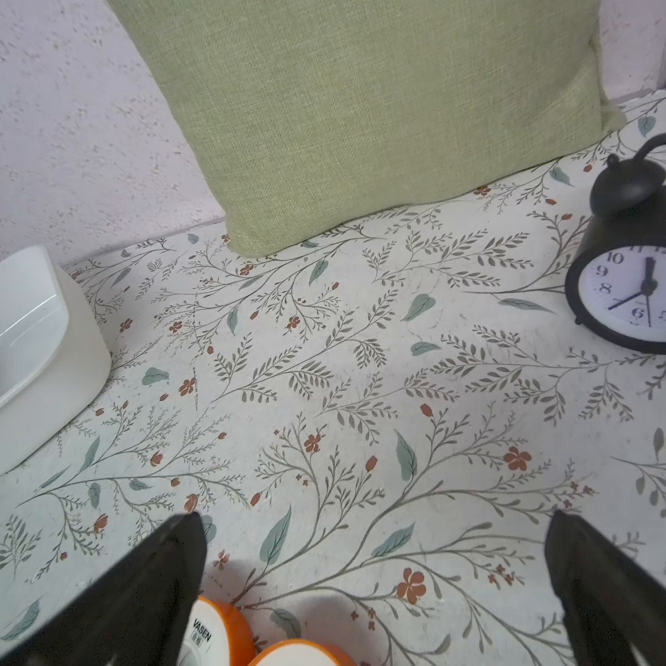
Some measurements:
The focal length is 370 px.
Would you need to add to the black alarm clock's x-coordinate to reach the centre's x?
no

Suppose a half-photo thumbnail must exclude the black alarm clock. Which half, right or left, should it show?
left

